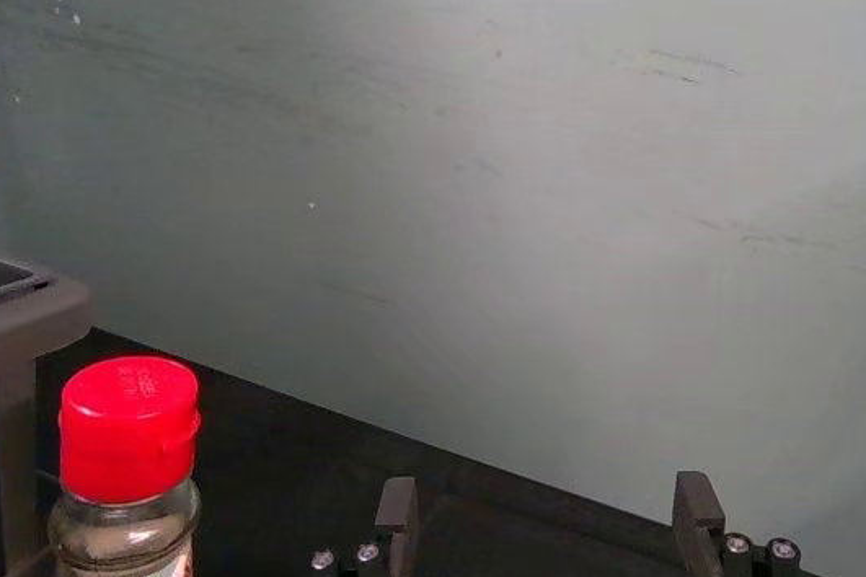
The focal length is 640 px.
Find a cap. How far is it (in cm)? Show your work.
Position in the image: (131, 419)
Edges: (129, 357), (129, 501)
Apparent size = 501 - 357 = 144 px
Real size ≈ 3.4 cm
Distance from the camera = focal length × real size / apparent size = 640 × 3.4 / 144 = 15.1 cm
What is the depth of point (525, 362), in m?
0.73
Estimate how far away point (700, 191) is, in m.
0.63
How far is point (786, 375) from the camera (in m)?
0.66
